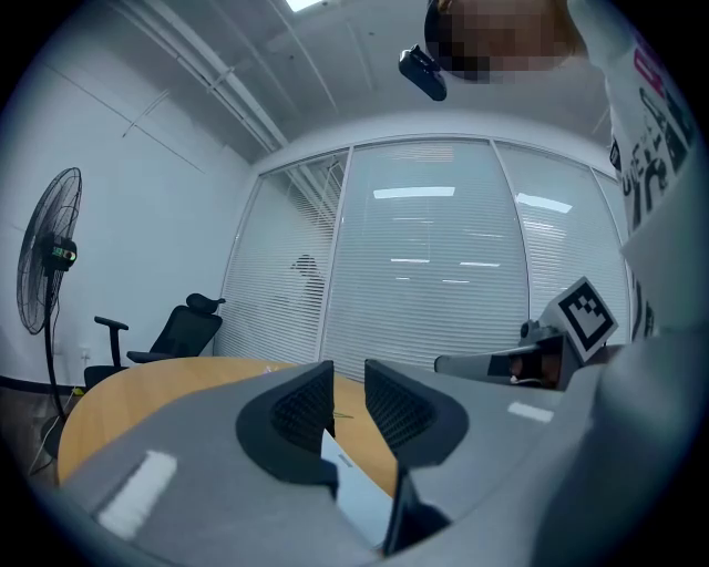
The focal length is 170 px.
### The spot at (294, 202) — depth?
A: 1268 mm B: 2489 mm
A

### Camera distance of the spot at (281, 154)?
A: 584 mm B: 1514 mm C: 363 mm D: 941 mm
B

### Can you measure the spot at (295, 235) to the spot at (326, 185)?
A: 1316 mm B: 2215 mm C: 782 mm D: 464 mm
D

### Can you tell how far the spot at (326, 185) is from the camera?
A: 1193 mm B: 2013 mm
A

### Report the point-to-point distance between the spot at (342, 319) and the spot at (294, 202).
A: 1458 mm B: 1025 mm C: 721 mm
B

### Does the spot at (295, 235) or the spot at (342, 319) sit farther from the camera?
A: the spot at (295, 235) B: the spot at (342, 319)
A

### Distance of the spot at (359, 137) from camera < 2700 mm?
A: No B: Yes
B

